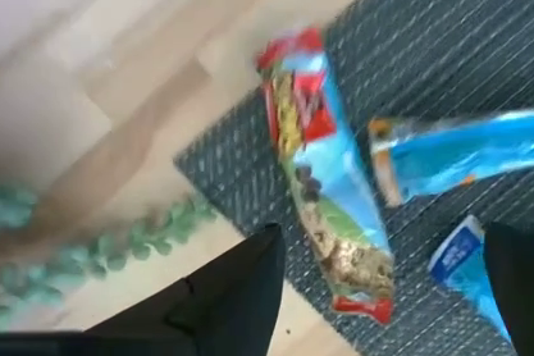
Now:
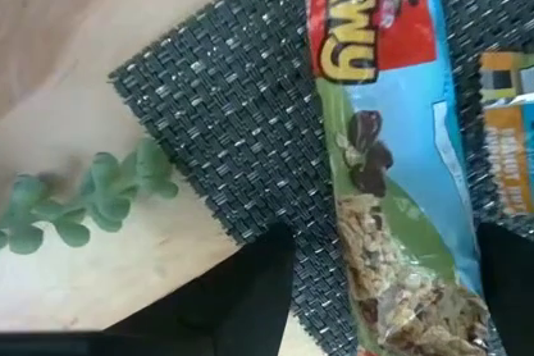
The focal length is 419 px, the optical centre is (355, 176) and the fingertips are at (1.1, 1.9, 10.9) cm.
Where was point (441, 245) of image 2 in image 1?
[355, 224]
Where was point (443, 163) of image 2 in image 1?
[352, 183]
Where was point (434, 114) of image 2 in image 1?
[343, 159]
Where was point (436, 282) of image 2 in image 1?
[358, 245]
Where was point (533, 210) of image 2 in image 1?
[400, 201]
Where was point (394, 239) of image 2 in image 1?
[329, 224]
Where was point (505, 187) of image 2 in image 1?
[387, 191]
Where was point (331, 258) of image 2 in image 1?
[304, 245]
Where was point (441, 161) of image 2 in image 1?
[350, 182]
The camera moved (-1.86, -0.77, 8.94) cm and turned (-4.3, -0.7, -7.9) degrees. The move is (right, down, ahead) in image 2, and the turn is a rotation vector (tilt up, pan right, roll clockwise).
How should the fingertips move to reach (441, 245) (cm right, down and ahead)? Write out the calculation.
Same point in image 1: (355, 224)
Lens distortion: small
Corrected for the turn = (355, 224) rotated by (4.3, 0.7, 7.9) degrees = (356, 192)
Disparity in x = 356 − 441 = -85 px
Pixels from centre = 356 − 355 = 1 px
Depth = (focal length × move right − pixels from centre × move ahead) / disparity = (419 × (-1.86) − 1 × 8.94) / (-85) = (-779.34 − 8.94) / (-85) = -788.28 / (-85) = 9.3 cm
Right of the camera = (x − centre x) × depth / focal length = (441 − 355) × 9.3 / 419 = 1.9 cm
Down from the camera = (y − centre y) × depth / focal length = (245 − 176) × 9.3 / 419 = 1.5 cm
From the fingertips = (right, down, depth) − fingertips = (1.9, 1.5, 9.3) − (1.1, 1.9, 10.9) = (0.8, -0.4, -1.6) cm
Would closing now pinch that exact spot? yes
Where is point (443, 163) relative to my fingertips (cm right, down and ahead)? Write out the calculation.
Same point in image 1: (352, 183)
Lens distortion: small
Corrected for the turn = (352, 183) rotated by (4.3, 0.7, 7.9) degrees = (358, 151)
Disparity in x = 358 − 443 = -85 px
Pixels from centre = 358 − 355 = 3 px
Depth = (focal length × move right − pixels from centre × move ahead) / disparity = (419 × (-1.86) − 3 × 8.94) / (-85) = (-779.34 − 26.82) / (-85) = -806.16 / (-85) = 9.5 cm
Right of the camera = (x − centre x) × depth / focal length = (443 − 355) × 9.5 / 419 = 2.0 cm
Down from the camera = (y − centre y) × depth / focal length = (163 − 176) × 9.5 / 419 = -0.3 cm
From the fingertips = (right, down, depth) − fingertips = (2.0, -0.3, 9.5) − (1.1, 1.9, 10.9) = (0.9, -2.2, -1.4) cm
Would closing now pinch that exact spot? no
